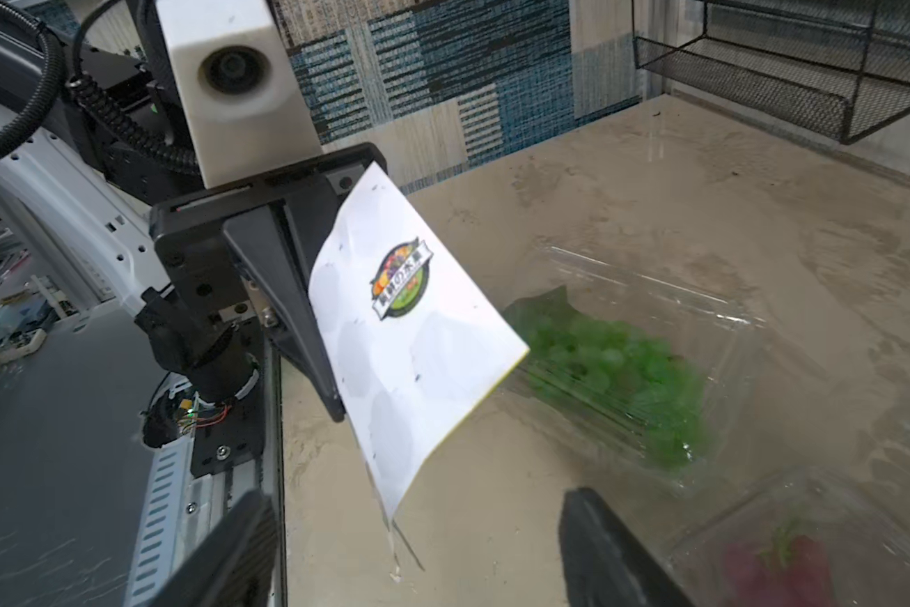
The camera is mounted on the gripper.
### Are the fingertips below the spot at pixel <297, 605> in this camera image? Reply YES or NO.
NO

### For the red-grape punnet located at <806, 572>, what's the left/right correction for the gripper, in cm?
21.8 right

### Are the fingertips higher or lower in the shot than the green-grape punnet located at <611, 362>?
lower

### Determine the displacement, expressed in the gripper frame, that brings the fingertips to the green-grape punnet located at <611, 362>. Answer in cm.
15.4 right, then 15.4 down, then 24.3 forward

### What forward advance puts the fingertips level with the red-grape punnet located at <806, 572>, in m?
0.102

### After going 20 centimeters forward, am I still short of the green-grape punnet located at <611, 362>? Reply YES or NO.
YES

